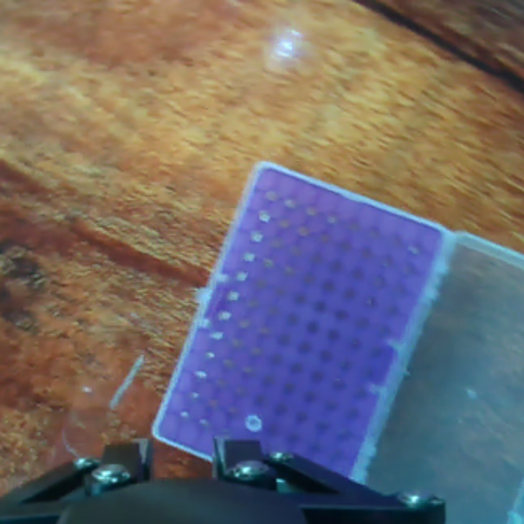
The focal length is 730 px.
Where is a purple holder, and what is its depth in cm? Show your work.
Pixel: (315, 299)
Edge pixels: (201, 295), (403, 372)
Size in the image = sqrt((403 - 201)^2 + (372 - 295)^2) = 216 px
Actual size: about 8.7 cm
Distance = focal length * actual size / size in the image = 730 * 8.7 / 216 = 29.4 cm
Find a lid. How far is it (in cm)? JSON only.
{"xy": [490, 429], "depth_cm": 33.2}
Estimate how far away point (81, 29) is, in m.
0.352
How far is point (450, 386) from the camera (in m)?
0.333
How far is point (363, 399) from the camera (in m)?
0.293
